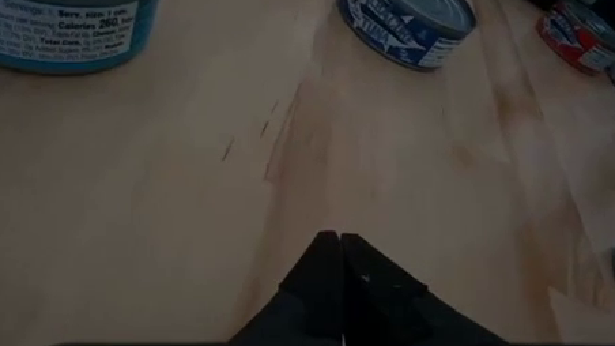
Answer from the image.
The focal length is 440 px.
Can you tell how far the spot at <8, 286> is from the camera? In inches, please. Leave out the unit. 4.1
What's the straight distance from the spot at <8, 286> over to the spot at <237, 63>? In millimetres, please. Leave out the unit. 129
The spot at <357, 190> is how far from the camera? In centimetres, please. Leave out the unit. 18.5
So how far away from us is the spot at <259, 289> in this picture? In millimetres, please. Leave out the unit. 136
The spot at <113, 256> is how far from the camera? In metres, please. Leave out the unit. 0.121
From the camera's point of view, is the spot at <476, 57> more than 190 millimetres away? Yes.
